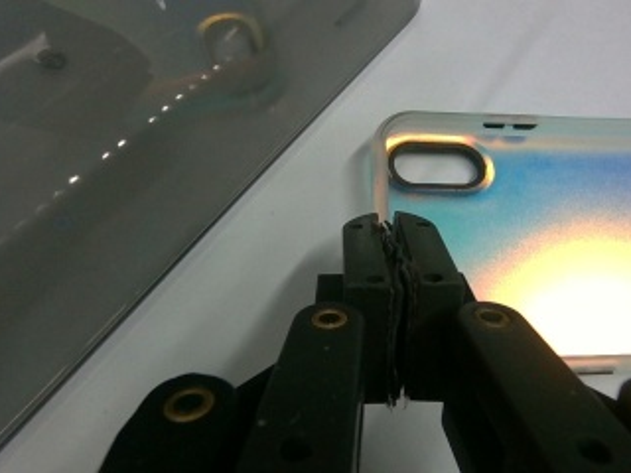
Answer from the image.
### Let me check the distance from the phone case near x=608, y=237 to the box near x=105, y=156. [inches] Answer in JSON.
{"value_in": 5.6}

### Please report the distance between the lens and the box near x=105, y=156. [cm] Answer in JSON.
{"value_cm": 13.2}

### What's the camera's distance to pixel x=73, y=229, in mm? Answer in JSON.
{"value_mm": 121}

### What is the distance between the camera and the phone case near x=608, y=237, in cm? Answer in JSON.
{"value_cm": 10.4}

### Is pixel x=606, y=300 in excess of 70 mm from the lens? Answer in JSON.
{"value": true}

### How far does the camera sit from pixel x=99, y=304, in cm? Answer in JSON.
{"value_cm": 11.2}

